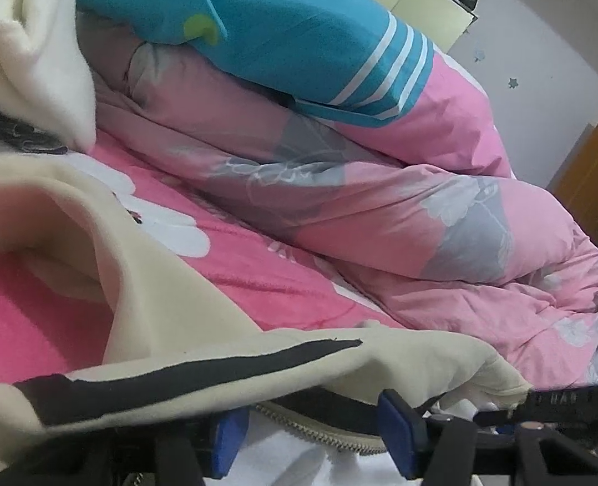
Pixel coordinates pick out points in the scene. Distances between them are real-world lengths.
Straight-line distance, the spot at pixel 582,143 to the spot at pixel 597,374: 230 centimeters.
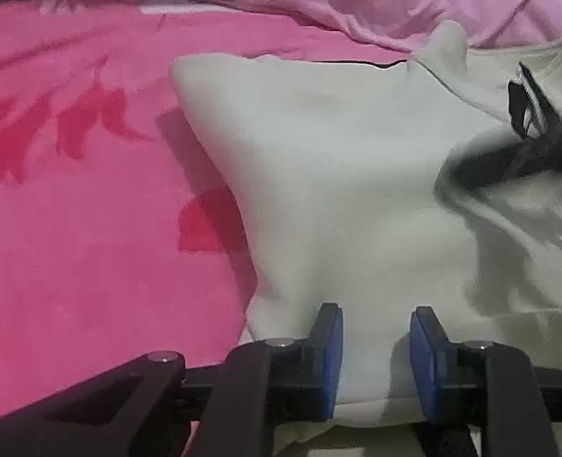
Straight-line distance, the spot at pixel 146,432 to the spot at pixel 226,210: 15 centimeters.
